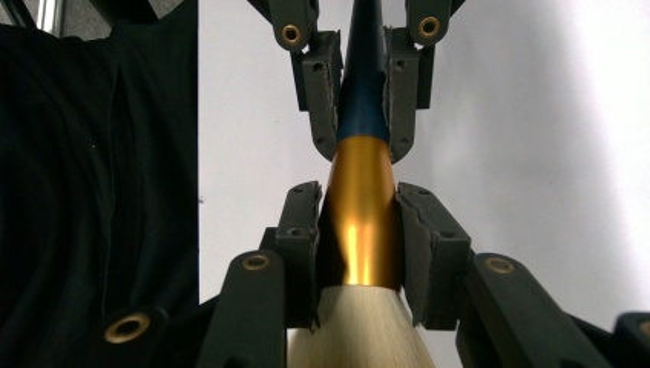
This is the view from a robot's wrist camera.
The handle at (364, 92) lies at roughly 9.7 centimetres from the camera.
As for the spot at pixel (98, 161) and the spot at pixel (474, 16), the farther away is the spot at pixel (98, 161).
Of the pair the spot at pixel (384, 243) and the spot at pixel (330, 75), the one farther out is the spot at pixel (330, 75).
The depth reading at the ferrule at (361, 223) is 7.8 centimetres.
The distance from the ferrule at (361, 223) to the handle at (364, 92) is 4.0 centimetres.
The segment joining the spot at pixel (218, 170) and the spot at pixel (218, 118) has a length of 3.0 centimetres.
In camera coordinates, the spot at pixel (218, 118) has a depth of 18.3 centimetres.
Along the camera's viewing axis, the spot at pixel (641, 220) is 14.9 centimetres out.
